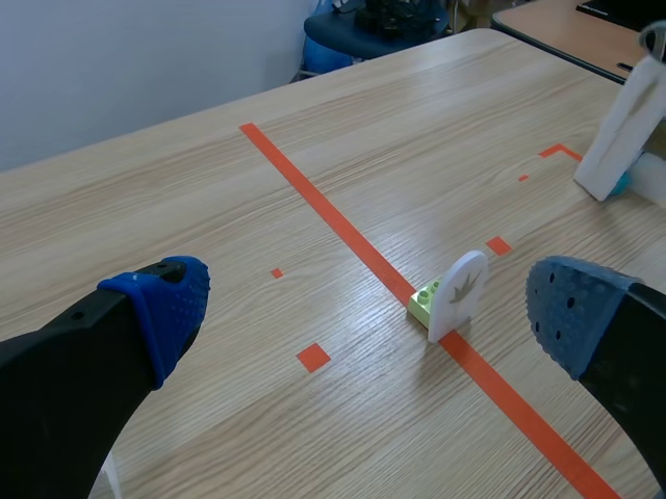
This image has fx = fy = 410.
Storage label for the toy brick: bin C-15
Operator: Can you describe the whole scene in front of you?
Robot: You are looking down at a light wood-grain table with a long strip of red-orange tape across it and several small pieces of the same tape nearby. A light-green toy brick with a white, rounded upright piece bearing a leaf-like mark sits on the strip, between two blue-tipped gripper fingers. A pale wall, a dark blue chair and part of another table are in the background, and some white equipment stands at the right.
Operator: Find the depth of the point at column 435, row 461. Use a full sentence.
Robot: From the viewpoint of this photo, the point at column 435, row 461 is 27.4 cm away.
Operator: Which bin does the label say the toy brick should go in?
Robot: Bin C-15
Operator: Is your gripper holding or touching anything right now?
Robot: No, your gripper fingers are open and aren't holding or touching anything.
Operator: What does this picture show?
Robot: It shows an open gripper with blue fingertips above a wooden table, where a small green and white toy piece sits on a line of red-orange tape.
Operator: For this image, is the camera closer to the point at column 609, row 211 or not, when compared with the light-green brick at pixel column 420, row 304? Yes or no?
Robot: No.
